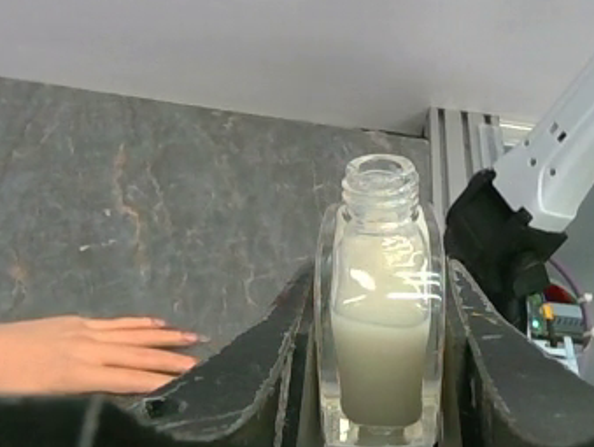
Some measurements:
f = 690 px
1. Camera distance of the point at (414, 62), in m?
0.801 m.
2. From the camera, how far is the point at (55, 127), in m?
0.772 m.
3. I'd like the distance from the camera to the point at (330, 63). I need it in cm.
81.5 cm.
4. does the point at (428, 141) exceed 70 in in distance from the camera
No.
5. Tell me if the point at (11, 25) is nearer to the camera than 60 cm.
No.
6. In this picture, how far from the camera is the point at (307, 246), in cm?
67.7 cm.
